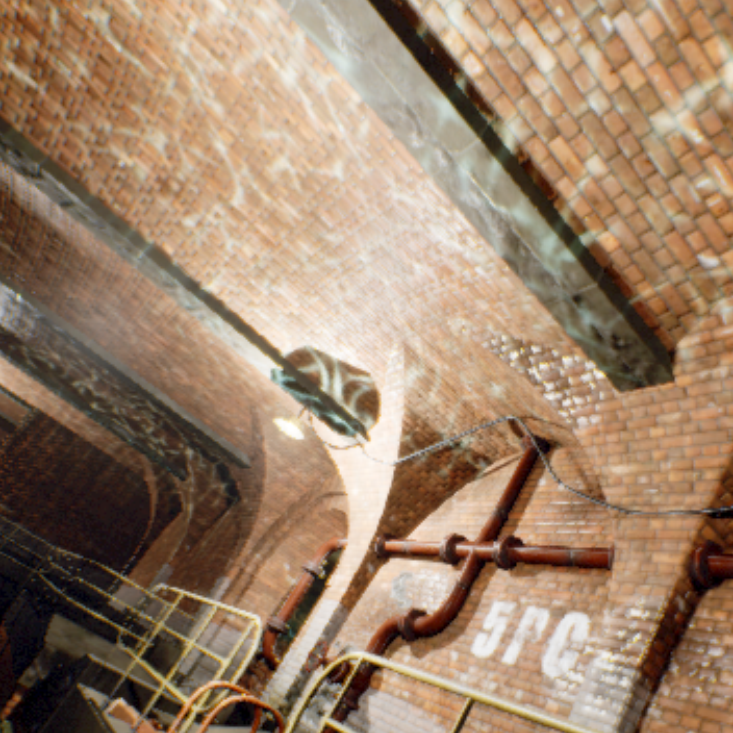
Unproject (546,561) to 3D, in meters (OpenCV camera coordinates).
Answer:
(1.76, 1.90, 6.10)

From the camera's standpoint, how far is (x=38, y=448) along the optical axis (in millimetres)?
21057

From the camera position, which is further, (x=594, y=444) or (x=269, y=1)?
(x=594, y=444)

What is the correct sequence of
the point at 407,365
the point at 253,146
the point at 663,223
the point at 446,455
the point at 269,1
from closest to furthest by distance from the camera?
1. the point at 663,223
2. the point at 269,1
3. the point at 253,146
4. the point at 407,365
5. the point at 446,455

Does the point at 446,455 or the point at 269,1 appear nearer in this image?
the point at 269,1

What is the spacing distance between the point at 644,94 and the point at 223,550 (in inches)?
530

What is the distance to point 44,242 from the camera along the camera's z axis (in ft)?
36.8

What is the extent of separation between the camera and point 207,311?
877cm

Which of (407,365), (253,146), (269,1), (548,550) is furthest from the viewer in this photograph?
(407,365)

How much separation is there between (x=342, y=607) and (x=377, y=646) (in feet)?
4.60

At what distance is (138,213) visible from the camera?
8.23 meters

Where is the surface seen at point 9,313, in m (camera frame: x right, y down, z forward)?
(-7.33, -0.91, 15.58)

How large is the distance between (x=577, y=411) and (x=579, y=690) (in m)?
2.45

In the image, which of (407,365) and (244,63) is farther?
(407,365)

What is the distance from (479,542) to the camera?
23.3ft

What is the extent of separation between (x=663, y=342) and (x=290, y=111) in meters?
3.46

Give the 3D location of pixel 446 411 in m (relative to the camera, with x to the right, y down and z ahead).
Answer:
(1.02, 0.59, 8.20)

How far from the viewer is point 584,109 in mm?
4156

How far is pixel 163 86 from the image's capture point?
6705 millimetres

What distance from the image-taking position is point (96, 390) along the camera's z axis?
16.6 meters

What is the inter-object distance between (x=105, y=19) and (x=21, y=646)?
1028 centimetres

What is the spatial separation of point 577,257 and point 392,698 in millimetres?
4862

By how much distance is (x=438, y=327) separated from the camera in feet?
23.4
